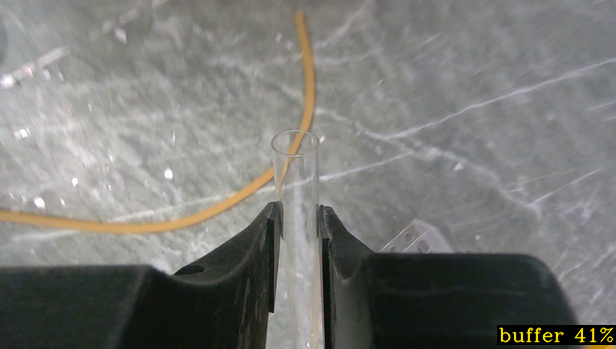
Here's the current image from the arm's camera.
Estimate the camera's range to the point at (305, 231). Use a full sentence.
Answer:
The distance between the lens and the point at (305, 231) is 15.6 centimeters.
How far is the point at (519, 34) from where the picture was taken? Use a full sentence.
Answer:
The range from the camera to the point at (519, 34) is 31.3 centimeters.
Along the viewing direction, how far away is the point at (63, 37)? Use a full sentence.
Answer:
The point at (63, 37) appears at a camera distance of 23.3 centimeters.
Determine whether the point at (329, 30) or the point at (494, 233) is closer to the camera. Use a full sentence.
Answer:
Of the point at (329, 30) and the point at (494, 233), the shallower in depth is the point at (329, 30).
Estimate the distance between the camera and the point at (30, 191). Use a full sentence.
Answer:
Looking through the camera, the point at (30, 191) is about 23.6 centimeters away.
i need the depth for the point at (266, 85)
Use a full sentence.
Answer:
From the viewpoint of this photo, the point at (266, 85) is 26.6 centimeters away.
